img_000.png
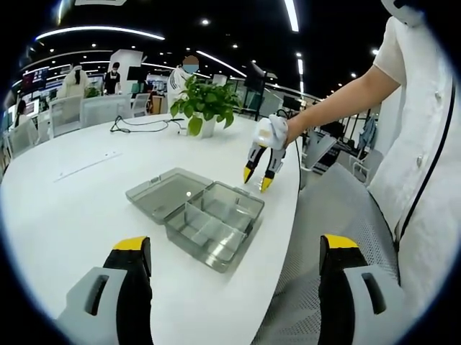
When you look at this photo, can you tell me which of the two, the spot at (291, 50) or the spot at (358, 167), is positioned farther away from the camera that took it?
The spot at (291, 50).
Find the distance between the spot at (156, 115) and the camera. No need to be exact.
112 cm.
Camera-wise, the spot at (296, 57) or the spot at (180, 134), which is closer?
The spot at (180, 134).
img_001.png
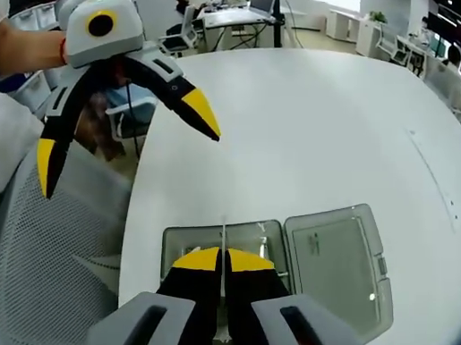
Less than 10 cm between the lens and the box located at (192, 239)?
No.
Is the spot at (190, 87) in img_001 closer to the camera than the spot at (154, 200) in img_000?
Yes.
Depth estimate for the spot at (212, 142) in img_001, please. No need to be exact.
31 cm.
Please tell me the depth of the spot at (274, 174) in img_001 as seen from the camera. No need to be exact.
26 cm.
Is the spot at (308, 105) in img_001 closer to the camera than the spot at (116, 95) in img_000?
Yes.
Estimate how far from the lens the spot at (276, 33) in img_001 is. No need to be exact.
69 cm.
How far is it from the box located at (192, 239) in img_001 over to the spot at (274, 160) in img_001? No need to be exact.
16 cm.
